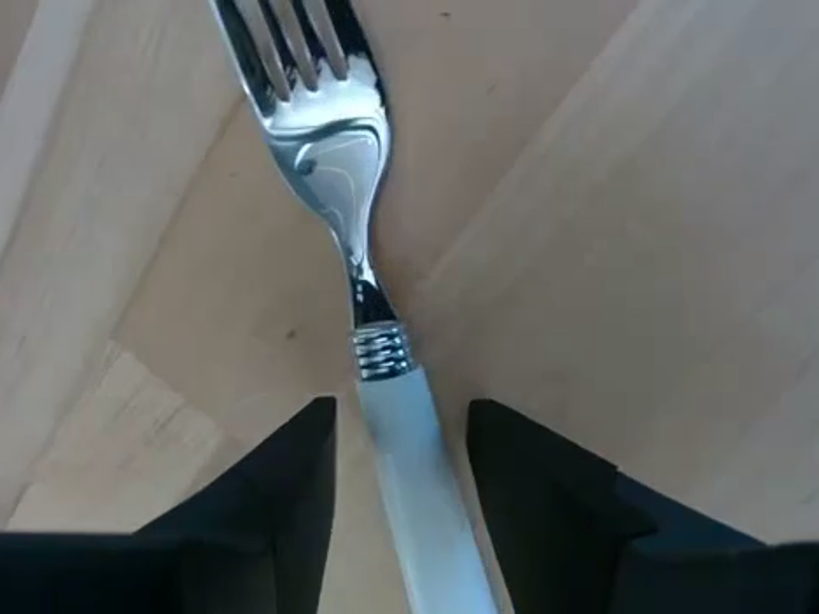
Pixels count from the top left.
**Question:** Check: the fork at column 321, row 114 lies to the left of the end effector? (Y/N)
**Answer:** Y.

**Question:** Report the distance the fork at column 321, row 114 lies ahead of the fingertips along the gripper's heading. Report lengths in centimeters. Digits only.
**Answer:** 0.7

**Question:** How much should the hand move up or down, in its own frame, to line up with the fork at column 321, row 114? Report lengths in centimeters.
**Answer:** 5.5 up

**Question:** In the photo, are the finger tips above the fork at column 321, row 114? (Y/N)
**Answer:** N.

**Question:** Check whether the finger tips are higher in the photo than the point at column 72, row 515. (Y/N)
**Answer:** Y.

